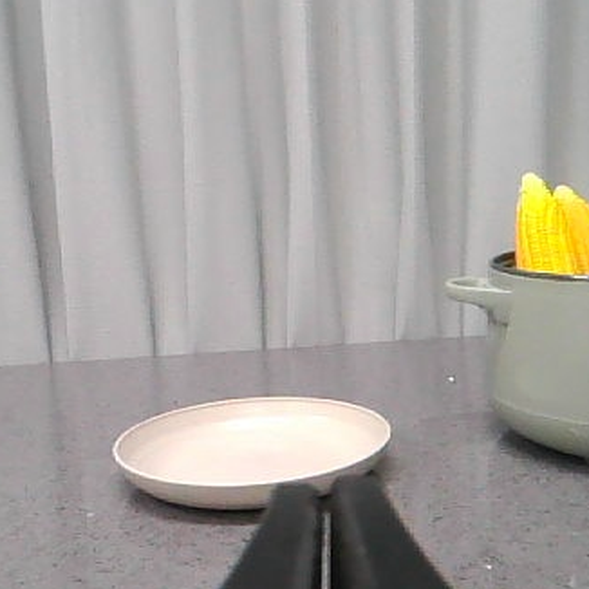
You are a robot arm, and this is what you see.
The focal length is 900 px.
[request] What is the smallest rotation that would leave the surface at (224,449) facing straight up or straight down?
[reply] 3 degrees
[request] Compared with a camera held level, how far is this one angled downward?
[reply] 9 degrees
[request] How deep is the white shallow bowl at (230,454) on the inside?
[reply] 0.8 inches
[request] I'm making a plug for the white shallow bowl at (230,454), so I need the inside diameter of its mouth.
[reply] 7.3 inches
